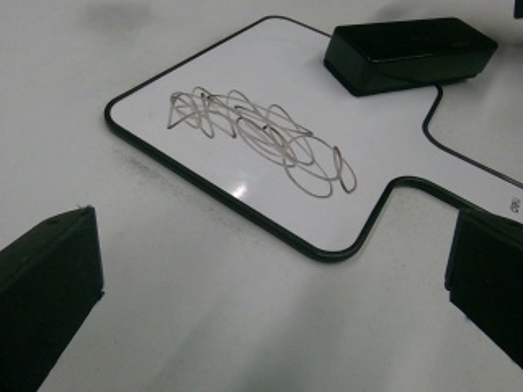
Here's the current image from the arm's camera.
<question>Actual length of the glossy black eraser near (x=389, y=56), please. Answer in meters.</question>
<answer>approximately 0.130 meters</answer>
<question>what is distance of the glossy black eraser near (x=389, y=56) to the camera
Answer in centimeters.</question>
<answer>approximately 23.3 centimeters</answer>
